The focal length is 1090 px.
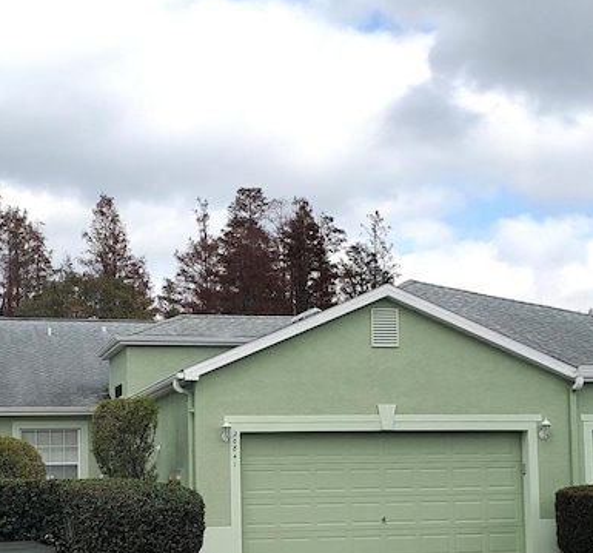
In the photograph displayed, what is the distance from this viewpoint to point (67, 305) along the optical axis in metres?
46.6

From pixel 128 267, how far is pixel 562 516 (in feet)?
123

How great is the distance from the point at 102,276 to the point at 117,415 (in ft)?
110

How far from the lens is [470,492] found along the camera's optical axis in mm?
17641

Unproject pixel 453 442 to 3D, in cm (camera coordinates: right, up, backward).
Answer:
(257, -272, -1774)

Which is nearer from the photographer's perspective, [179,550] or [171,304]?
[179,550]

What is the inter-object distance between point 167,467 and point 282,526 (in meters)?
3.00

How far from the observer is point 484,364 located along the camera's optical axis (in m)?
17.9

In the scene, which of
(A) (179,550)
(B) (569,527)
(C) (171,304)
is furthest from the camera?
(C) (171,304)

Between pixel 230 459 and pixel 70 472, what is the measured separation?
23.3 feet

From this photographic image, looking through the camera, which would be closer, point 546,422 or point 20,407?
point 546,422

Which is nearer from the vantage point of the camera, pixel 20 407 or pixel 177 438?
pixel 177 438

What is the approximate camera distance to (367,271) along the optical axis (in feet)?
177

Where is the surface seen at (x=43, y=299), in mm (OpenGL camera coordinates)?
(-10806, -995, -46650)

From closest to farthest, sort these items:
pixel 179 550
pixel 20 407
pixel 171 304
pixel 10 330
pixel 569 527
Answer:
1. pixel 179 550
2. pixel 569 527
3. pixel 20 407
4. pixel 10 330
5. pixel 171 304

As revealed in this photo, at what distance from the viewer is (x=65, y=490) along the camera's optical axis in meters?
13.2

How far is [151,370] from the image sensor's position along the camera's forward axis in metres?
21.3

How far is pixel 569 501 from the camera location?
55.6 ft

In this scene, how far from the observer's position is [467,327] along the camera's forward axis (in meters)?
17.7

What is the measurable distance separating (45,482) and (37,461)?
19.2 feet

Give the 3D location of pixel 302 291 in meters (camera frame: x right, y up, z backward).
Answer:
(0.29, -0.74, -52.21)

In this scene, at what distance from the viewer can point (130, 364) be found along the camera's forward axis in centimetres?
2132

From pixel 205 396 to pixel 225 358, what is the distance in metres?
0.67
